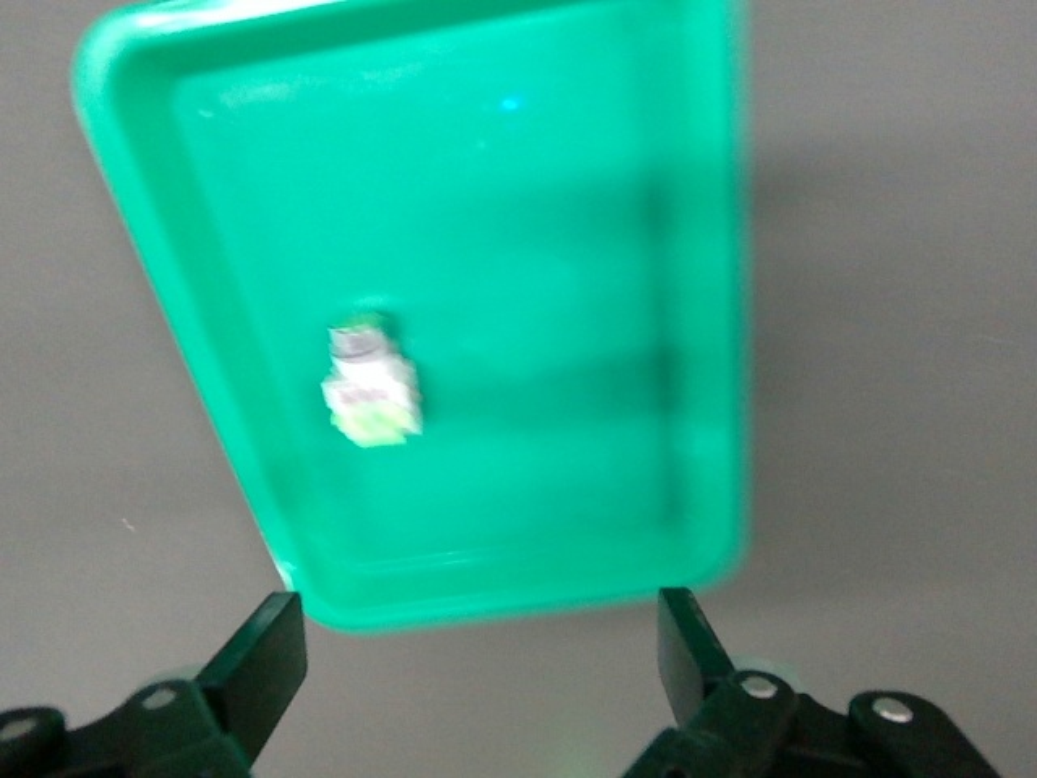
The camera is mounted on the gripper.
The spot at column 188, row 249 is 1.6 cm above the tabletop.
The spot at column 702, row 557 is 2.6 cm above the tabletop.
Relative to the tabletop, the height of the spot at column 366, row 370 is 2.5 cm.
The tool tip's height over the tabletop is 18.8 cm.
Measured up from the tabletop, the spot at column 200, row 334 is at 2.6 cm.
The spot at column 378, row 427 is 2.7 cm above the tabletop.
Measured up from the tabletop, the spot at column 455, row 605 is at 2.5 cm.
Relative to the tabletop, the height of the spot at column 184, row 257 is 2.0 cm.
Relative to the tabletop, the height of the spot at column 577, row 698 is 0.0 cm.
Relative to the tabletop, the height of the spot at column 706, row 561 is 2.8 cm.
